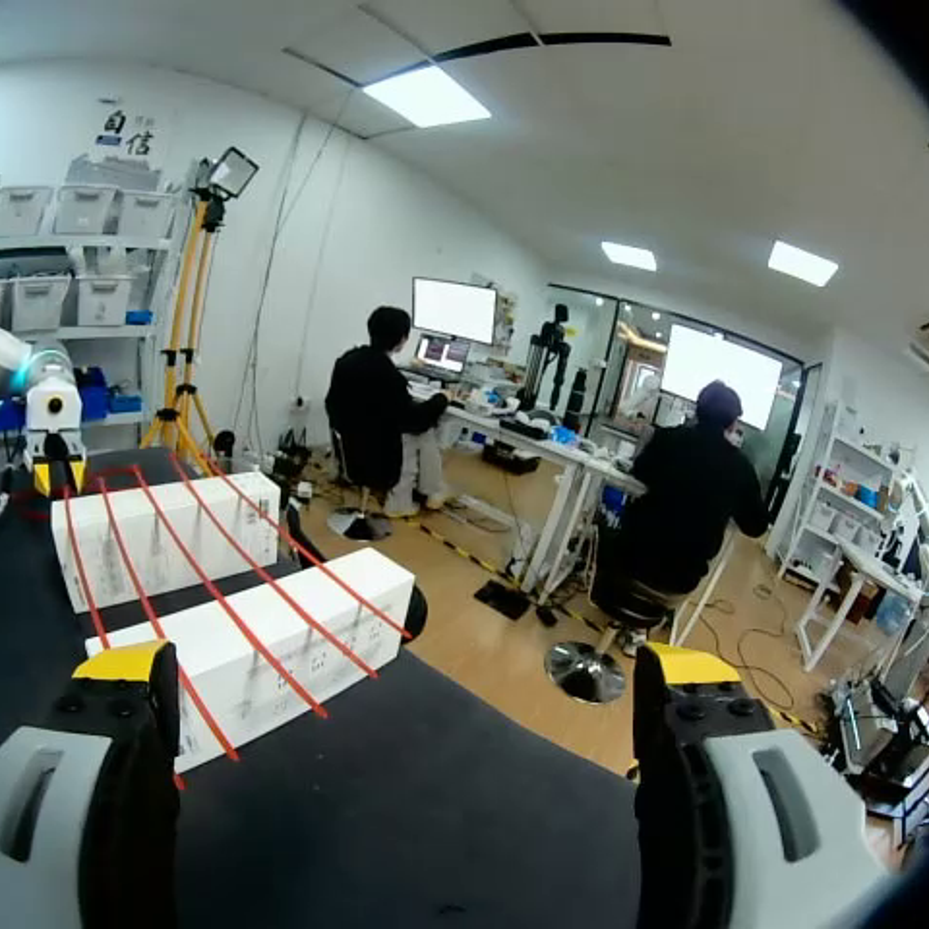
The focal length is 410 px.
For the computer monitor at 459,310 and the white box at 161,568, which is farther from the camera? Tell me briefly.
The computer monitor is further away.

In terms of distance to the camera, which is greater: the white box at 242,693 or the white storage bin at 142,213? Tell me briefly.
I'd go with the white storage bin.

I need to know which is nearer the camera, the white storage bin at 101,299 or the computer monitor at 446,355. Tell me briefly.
The white storage bin is in front.

